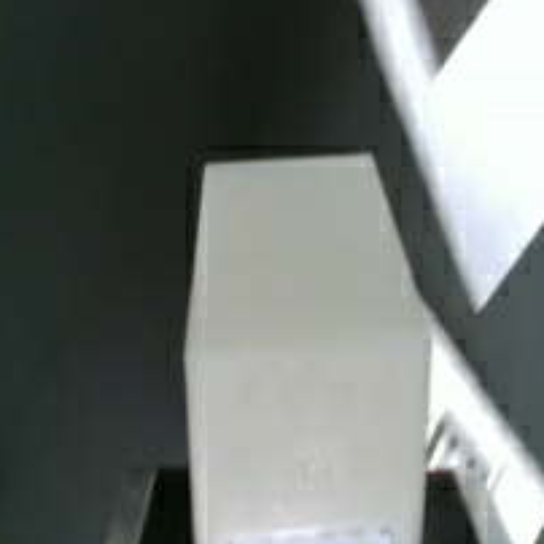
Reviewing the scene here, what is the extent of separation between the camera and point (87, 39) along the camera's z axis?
5.35 inches

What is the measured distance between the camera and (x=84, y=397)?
15.3 centimetres

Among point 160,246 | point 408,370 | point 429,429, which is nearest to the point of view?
point 408,370

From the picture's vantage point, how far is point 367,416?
6.3 centimetres

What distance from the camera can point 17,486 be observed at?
0.156 meters

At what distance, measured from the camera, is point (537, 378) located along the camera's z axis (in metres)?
0.163

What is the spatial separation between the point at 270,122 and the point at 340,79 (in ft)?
0.082

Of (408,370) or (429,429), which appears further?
(429,429)

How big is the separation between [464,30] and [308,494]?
11.6 cm

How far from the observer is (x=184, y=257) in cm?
14.8

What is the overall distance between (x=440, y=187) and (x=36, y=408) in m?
0.150

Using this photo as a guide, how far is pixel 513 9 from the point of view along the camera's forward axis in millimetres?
142

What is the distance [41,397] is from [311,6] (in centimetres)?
12.0

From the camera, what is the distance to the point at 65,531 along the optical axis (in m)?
0.160

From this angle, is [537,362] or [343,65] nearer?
[343,65]

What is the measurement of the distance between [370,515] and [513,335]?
0.120 metres

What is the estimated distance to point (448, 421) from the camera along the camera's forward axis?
12.6 cm

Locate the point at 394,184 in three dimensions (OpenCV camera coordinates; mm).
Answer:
(43, -17, 149)

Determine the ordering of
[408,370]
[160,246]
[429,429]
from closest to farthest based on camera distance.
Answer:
[408,370], [429,429], [160,246]

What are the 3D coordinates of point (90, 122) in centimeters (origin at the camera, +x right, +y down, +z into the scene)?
(-5.9, -2.7, 14.0)

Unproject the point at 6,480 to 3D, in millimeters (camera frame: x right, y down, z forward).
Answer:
(-96, 43, 156)

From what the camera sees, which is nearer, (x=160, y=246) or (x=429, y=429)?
(x=429, y=429)

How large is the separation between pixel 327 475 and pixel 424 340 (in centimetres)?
1.8
